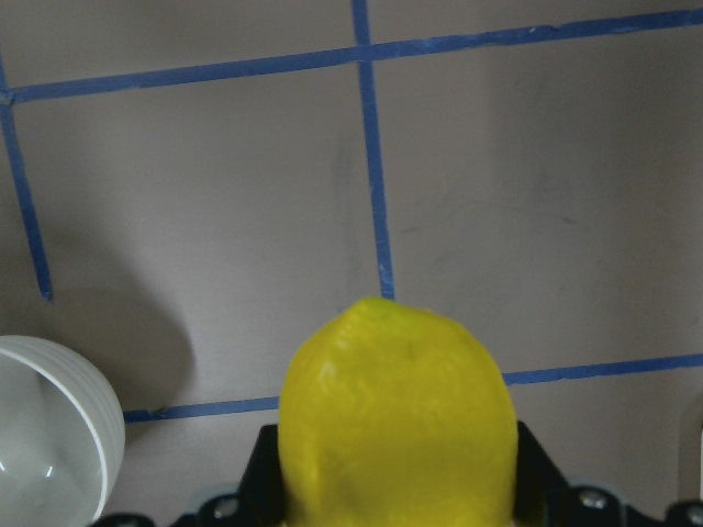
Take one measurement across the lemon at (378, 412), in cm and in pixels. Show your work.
Physical span ≈ 6.6 cm
Edges: (280, 412), (513, 412)
Span in pixels = 513 − 280 = 233 px
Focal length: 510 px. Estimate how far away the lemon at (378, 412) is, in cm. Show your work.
Distance from the camera = focal length × physical span ÷ span in pixels = 510 × 6.6 ÷ 233 = 14.4 cm
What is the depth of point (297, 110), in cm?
33.7
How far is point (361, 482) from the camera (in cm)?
13.1
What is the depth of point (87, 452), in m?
0.40
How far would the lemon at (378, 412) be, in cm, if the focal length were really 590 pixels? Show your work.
Distance from the camera = focal length × physical span ÷ span in pixels = 590 × 6.6 ÷ 233 = 16.7 cm
